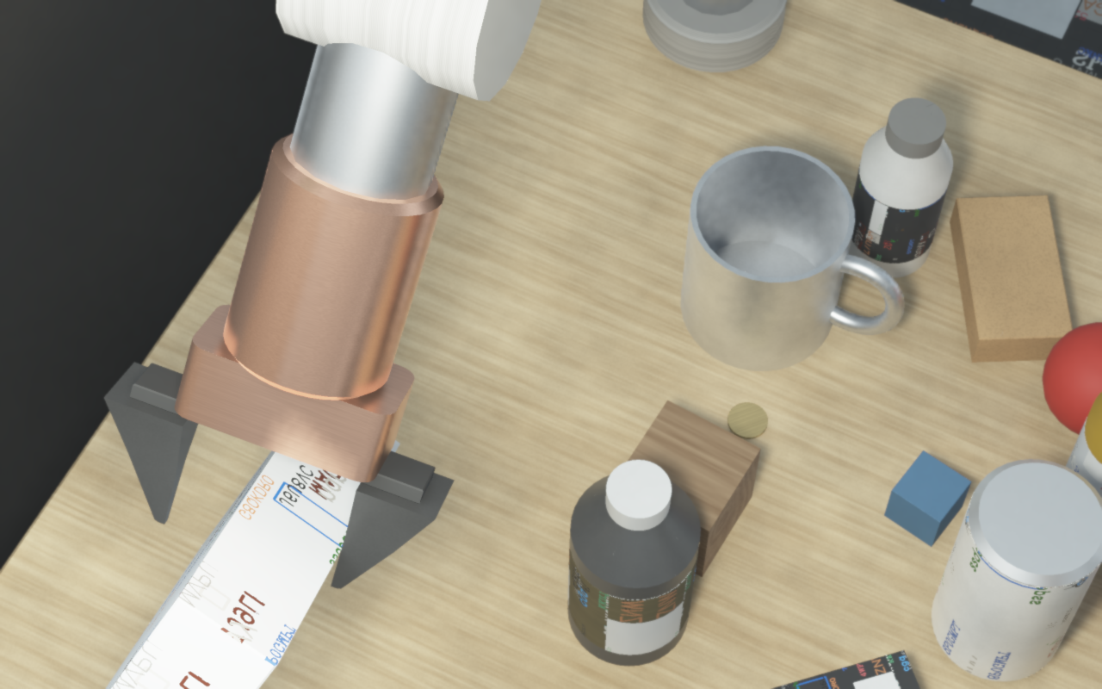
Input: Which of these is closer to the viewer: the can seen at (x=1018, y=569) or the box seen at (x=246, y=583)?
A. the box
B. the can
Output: A.
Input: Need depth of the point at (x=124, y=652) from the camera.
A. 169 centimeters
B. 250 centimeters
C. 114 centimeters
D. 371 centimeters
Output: C.
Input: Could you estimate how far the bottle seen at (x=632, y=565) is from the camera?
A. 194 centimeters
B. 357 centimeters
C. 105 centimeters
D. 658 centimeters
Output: C.
